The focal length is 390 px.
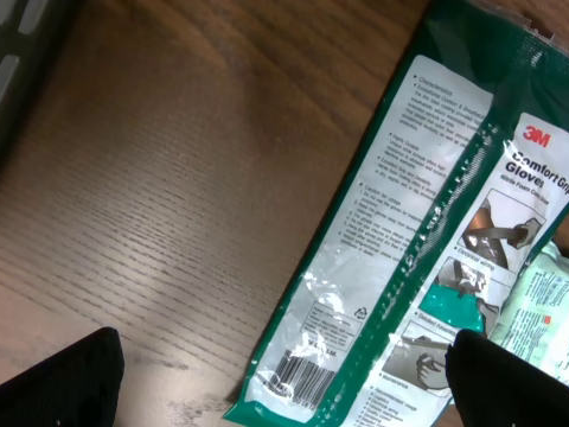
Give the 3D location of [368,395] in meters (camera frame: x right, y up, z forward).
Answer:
(0.055, -0.120, 0.253)

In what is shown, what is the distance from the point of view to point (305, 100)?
0.225 m

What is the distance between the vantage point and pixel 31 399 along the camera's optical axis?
6.3cm

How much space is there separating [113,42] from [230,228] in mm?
123

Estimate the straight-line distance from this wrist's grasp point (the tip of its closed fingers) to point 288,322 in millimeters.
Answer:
154

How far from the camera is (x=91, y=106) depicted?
215 mm

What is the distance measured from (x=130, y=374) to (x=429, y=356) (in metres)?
0.196

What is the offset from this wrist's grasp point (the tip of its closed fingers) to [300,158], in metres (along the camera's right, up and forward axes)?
(0.011, 0.067, 0.137)

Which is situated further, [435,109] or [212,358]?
[212,358]

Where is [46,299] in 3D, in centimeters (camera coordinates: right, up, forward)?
(-14.8, -5.3, 23.7)

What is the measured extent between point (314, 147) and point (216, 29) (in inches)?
3.38

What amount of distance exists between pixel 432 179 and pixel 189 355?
19.1 centimetres

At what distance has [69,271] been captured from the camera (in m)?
0.235

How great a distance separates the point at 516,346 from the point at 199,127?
0.811ft

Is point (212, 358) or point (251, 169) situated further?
point (212, 358)

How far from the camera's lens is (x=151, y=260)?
9.36 inches

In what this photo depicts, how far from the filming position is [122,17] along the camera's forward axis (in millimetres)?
206

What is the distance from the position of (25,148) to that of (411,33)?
0.231 m

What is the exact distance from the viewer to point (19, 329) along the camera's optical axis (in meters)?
0.240

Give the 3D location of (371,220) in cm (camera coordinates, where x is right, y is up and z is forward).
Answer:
(5.3, -0.4, 23.3)

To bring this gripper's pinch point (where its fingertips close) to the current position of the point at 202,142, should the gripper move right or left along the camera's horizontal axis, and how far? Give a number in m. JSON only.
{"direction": "left", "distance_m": 0.047}

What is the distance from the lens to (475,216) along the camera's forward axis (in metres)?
0.230

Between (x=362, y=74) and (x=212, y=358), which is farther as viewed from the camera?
(x=212, y=358)

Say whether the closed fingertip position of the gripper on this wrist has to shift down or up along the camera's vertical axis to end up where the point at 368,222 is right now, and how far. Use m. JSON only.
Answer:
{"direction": "up", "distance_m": 0.029}

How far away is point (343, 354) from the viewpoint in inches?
9.75
